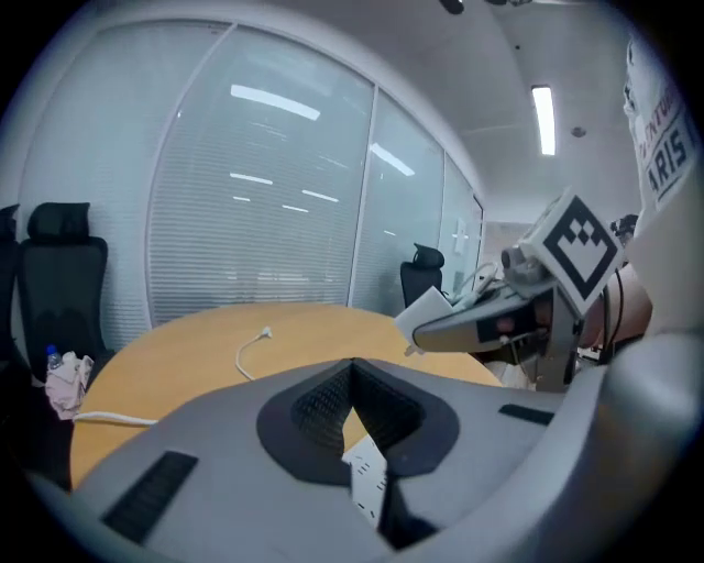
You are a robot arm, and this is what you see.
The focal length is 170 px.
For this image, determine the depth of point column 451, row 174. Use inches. Maybe 64.7 in.
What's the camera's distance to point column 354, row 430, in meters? It's 0.196 m away.
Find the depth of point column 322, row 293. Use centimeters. Approximately 93.6 cm.
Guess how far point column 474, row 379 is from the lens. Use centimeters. Somewhere near 32.6 cm.
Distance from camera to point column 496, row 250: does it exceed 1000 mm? yes
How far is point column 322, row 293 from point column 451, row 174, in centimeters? ~205.3 cm
